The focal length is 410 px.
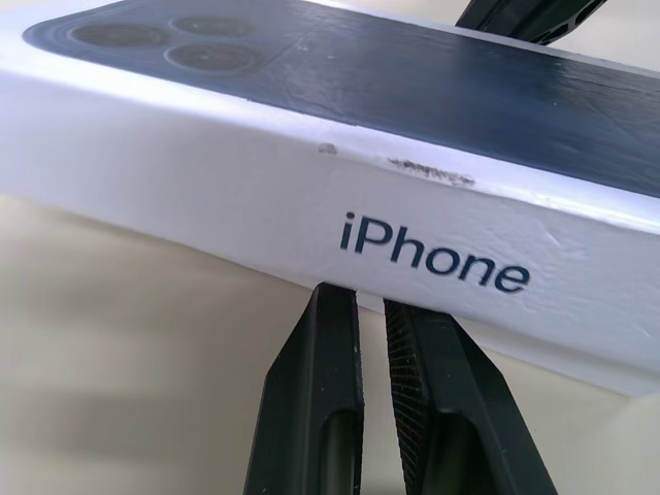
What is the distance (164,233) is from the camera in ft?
0.244

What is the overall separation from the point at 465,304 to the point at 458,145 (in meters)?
0.026

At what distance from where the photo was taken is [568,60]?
0.150 m

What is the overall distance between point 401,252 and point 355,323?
14 millimetres

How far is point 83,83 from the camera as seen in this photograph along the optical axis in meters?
0.064

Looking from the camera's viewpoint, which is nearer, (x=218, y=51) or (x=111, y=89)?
(x=111, y=89)

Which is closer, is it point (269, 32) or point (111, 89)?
point (111, 89)

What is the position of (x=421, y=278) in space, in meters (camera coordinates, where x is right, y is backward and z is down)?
(0.015, -0.069, 0.005)

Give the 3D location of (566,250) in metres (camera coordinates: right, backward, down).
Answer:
(0.035, -0.061, 0.000)

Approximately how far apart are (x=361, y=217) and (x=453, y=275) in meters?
0.018

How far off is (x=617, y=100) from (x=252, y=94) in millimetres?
106

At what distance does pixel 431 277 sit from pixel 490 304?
1.0 centimetres

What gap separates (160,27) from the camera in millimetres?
99

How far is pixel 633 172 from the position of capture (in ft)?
0.218

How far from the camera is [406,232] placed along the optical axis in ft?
0.215

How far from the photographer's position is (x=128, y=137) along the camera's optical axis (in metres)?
0.066

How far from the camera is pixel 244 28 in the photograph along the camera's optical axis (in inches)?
4.23

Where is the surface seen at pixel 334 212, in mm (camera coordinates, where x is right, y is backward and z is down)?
(1, -66, -6)

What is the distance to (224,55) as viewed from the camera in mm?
86

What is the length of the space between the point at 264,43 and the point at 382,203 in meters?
0.062

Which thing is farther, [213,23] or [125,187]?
[213,23]
